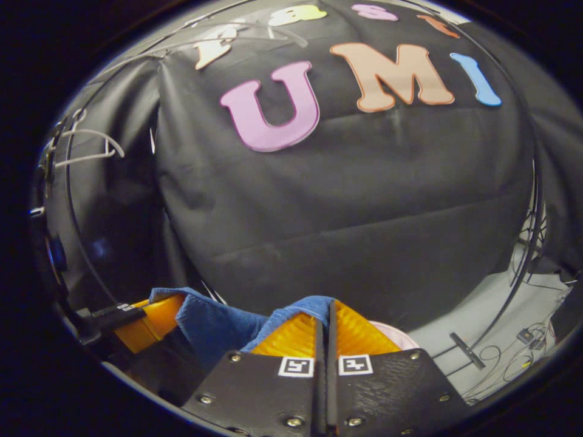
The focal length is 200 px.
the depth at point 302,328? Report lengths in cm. I'd estimate 9.6 centimeters.
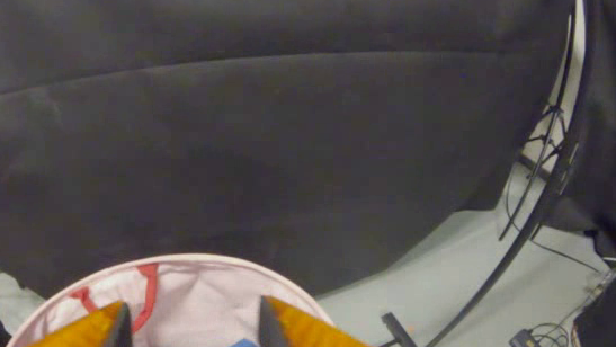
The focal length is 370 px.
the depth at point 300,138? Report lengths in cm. I'd estimate 54.9 centimeters.
